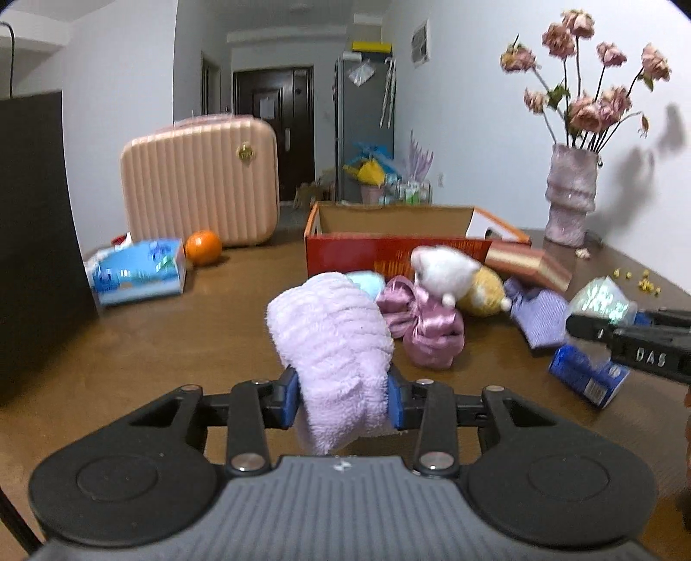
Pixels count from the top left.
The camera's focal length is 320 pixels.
- Estimate how far from the lens the brown wooden table seen at (173,345) is. Measure in centimetres. A rough figure will do.
- 31 centimeters.
- Is the crumpled mauve satin bow seen at (426,328) nearer the camera than the open red cardboard box seen at (389,250) is? (Y/N)
- Y.
- Which lies at a shorter distance from the camera: the lavender knitted cloth seen at (542,317) or the fluffy lilac towel roll seen at (331,341)?
- The fluffy lilac towel roll.
- Estimate depth: the spot at pixel (252,47). Measure in centimetres. A rough figure will do.
- 360 centimeters.
- Could you check which is nearer to the camera, the spot at pixel (250,67) or the spot at pixel (559,149)?
- The spot at pixel (559,149).
- Give the range difference of the spot at pixel (115,80) relative to the spot at pixel (182,210). Measure in centimetres. A rough figure will do.
- 133 centimeters.
- Looking at this photo, what's the depth of the spot at pixel (255,391) in centimetres? A rough figure will do.
- 10 centimeters.
- Give the depth of the spot at pixel (238,452) relative to the camera. Measure in centimetres. A rough figure will do.
- 6 centimeters.
